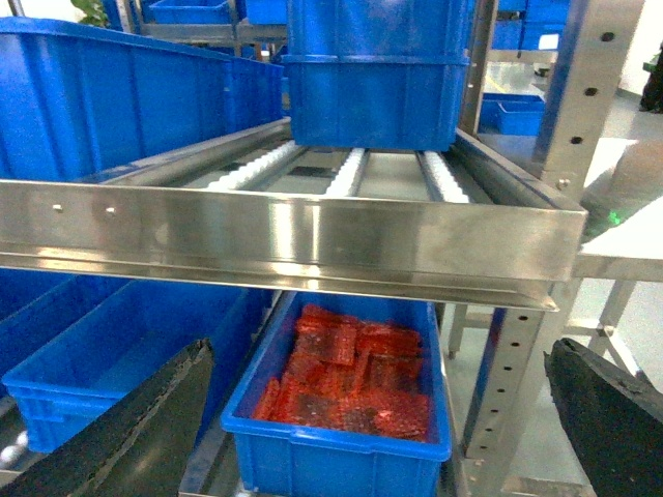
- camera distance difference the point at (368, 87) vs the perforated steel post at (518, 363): 17 cm
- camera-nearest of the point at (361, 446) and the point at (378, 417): the point at (361, 446)
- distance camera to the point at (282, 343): 90 cm
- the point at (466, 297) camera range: 40 cm
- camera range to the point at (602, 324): 131 cm
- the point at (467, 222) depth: 37 cm
